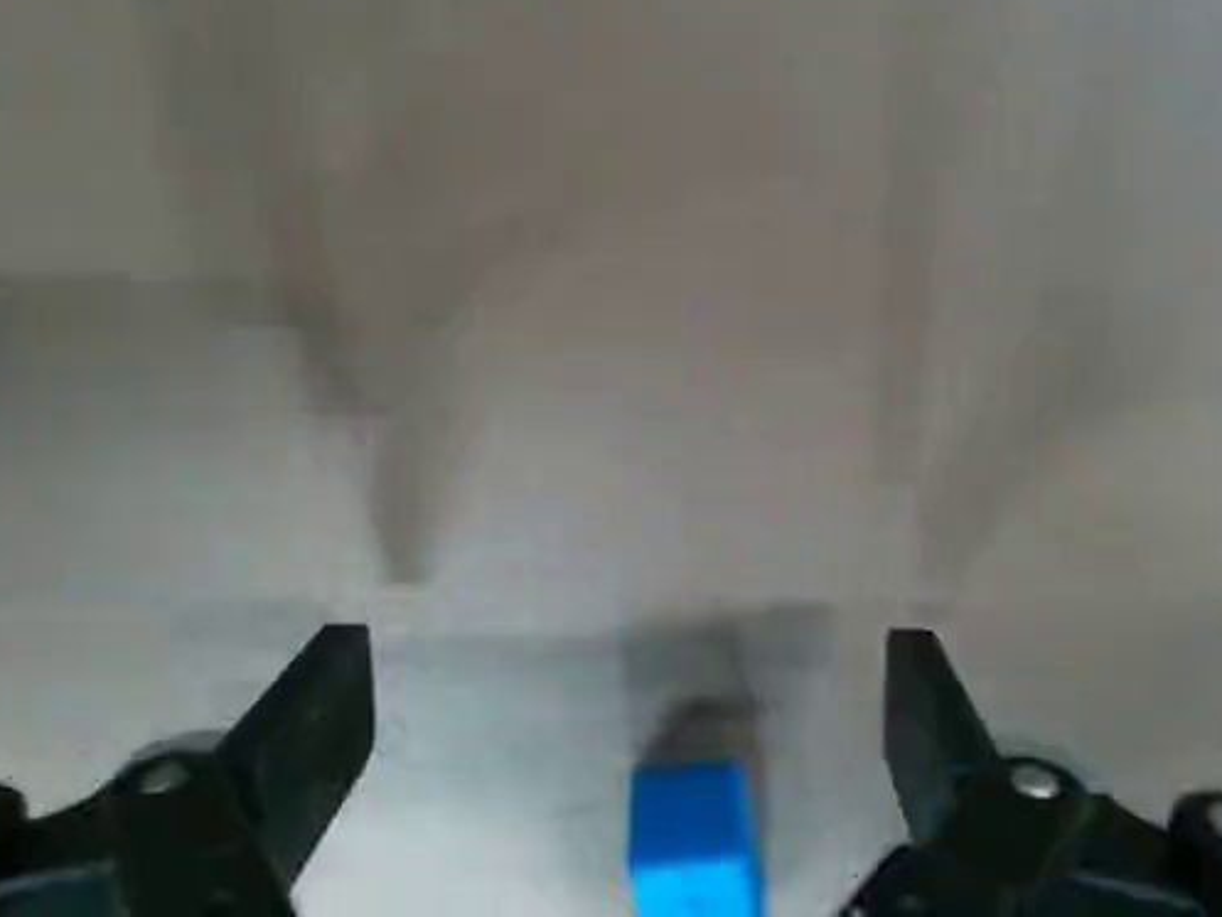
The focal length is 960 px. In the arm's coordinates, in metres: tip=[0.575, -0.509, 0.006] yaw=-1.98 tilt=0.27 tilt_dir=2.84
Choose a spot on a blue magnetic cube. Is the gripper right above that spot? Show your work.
Blue magnetic cube: pixel (689, 837)
Where the gripper would land: (635, 627)
Error right in the picture: about 0.009 m
Error up in the picture: about -0.029 m
Picture right, in the arm's axes = (cos(yaw), sin(yaw)) = (cos(-1.98), sin(-1.98)) = (-0.398, -0.917)
Picture up, in the arm's axes = (-sin(yaw), cos(yaw)) = (0.917, -0.398)
Move = error right * picture right + error up * picture up = 0.009 * (-0.398, -0.917) + (-0.029) * (0.917, -0.398) = (-0.030, 0.003) m
Target = tip + move = (0.575, -0.509) + (-0.030, 0.003) = (0.545, -0.506) m
Distance to move = sqrt((-0.030)^2 + 0.003^2) = 0.030 m
Lined up (within 0.02 m)? 0.030 >= 0.02, so no
